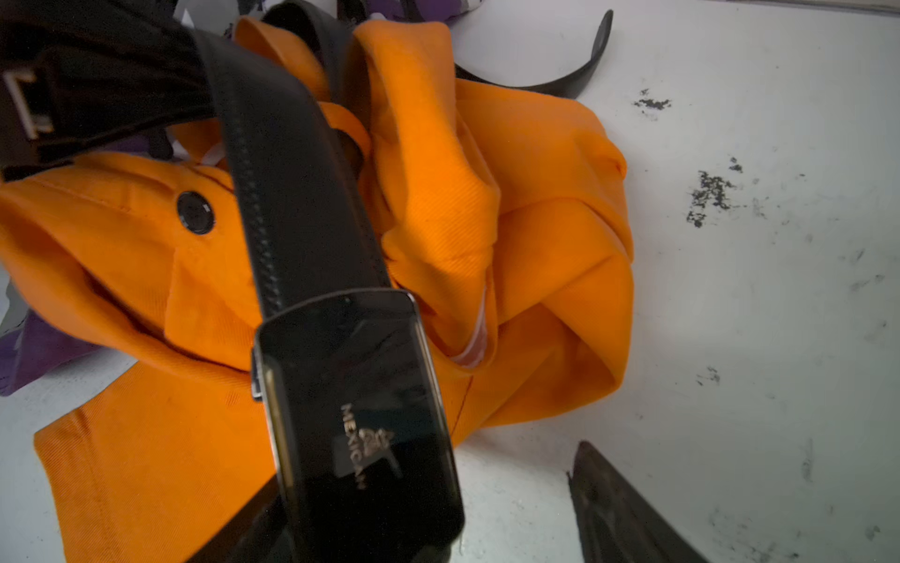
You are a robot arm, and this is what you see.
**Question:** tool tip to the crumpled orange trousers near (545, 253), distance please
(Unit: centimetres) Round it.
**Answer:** 9

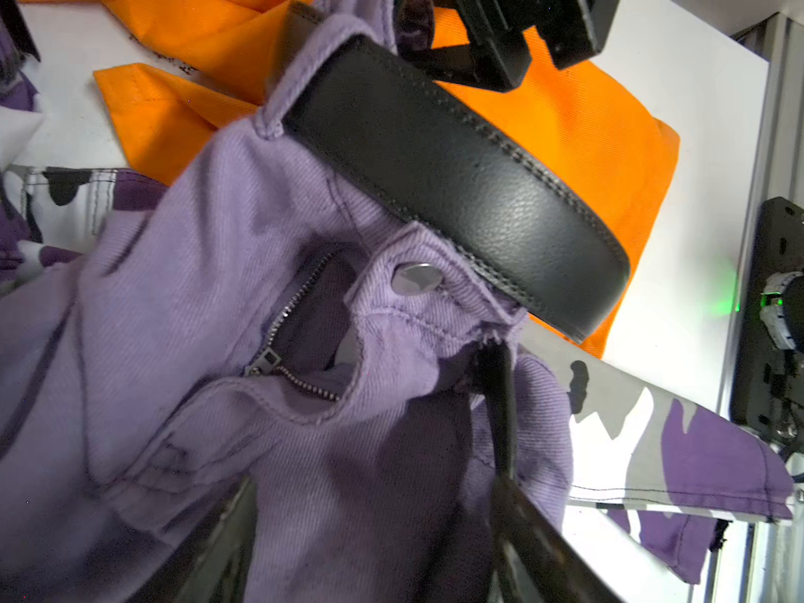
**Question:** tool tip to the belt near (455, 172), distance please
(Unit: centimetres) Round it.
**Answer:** 8

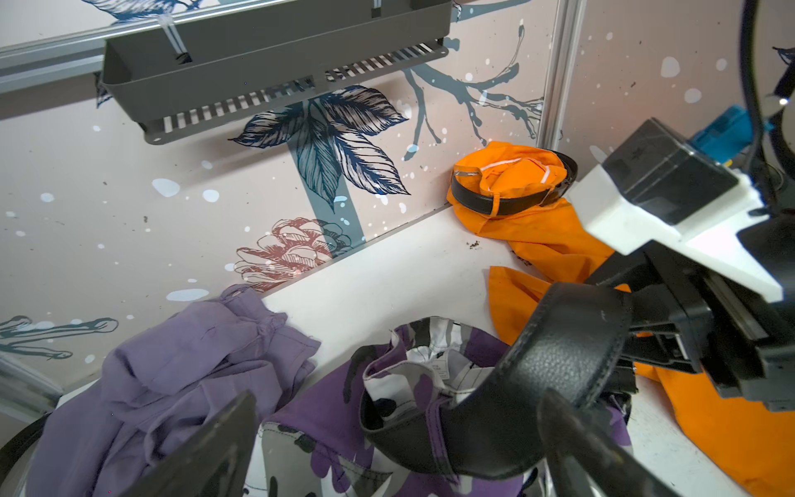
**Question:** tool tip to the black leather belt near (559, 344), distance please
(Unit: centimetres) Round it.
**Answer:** 8

